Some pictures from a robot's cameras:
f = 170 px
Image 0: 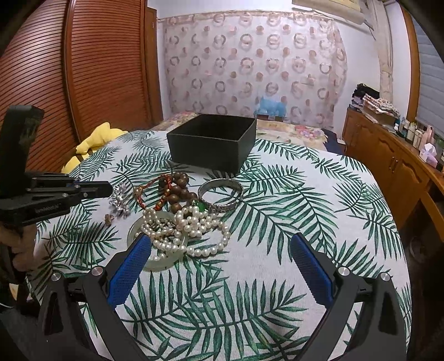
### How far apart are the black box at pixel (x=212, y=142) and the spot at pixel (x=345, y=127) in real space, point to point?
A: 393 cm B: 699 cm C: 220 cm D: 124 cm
C: 220 cm

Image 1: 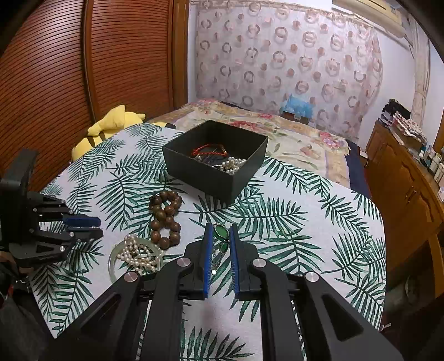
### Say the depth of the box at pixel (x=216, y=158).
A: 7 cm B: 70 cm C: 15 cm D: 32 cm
D: 32 cm

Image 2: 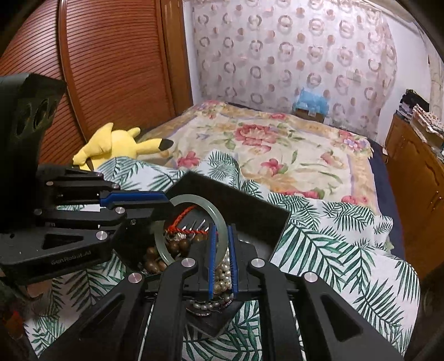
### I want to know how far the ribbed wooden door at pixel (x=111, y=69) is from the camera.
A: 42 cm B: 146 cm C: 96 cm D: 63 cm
D: 63 cm

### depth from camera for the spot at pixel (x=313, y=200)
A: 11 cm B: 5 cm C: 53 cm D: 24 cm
C: 53 cm

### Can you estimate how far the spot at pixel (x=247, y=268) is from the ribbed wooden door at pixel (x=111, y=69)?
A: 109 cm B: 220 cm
A: 109 cm

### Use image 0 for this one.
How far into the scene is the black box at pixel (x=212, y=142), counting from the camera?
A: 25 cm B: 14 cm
A: 25 cm

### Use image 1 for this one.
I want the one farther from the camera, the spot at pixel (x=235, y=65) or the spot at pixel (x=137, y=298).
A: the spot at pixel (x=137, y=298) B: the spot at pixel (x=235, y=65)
B: the spot at pixel (x=235, y=65)

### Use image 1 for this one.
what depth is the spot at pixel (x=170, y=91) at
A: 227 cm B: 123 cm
B: 123 cm

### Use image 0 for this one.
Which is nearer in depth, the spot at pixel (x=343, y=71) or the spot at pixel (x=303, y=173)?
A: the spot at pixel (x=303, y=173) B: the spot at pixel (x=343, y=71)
A: the spot at pixel (x=303, y=173)

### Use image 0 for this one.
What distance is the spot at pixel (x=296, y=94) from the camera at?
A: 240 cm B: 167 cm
B: 167 cm

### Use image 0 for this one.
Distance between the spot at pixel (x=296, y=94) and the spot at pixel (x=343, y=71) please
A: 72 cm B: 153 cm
A: 72 cm

